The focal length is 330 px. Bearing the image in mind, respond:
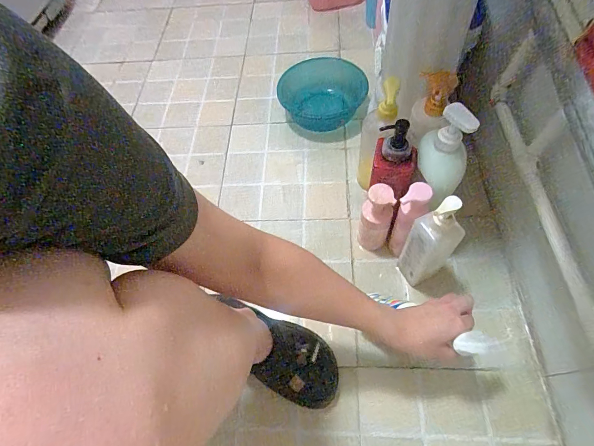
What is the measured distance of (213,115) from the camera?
923mm

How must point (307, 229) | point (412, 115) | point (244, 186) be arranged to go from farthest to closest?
point (244, 186) > point (307, 229) > point (412, 115)

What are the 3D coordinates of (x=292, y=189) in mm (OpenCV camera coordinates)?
(-12, -79, 792)

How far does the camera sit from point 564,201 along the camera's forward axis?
19.00 inches

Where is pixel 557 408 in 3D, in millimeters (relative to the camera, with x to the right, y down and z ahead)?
(404, 288, 519)

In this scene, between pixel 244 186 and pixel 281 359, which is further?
pixel 244 186

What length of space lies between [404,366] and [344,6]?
114.2 centimetres

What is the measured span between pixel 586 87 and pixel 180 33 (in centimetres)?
111.7

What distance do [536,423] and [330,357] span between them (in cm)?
33.0

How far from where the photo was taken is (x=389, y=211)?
23.16 inches

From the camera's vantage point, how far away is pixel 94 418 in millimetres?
119

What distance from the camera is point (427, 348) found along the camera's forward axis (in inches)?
17.51

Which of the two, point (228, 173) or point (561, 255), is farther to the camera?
point (228, 173)

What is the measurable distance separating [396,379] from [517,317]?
24.7cm

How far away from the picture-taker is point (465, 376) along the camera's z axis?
56.6cm

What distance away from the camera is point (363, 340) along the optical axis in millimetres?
598

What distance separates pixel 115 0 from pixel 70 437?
1.45 meters

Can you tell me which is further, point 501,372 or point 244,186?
point 244,186

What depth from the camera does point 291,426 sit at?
1.806 ft

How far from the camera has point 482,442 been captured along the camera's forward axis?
0.52m

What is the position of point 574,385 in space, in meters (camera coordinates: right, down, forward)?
(0.426, 0.249, 0.515)

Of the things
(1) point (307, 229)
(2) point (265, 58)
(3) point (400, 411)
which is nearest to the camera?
(3) point (400, 411)

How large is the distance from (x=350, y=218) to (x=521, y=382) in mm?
412
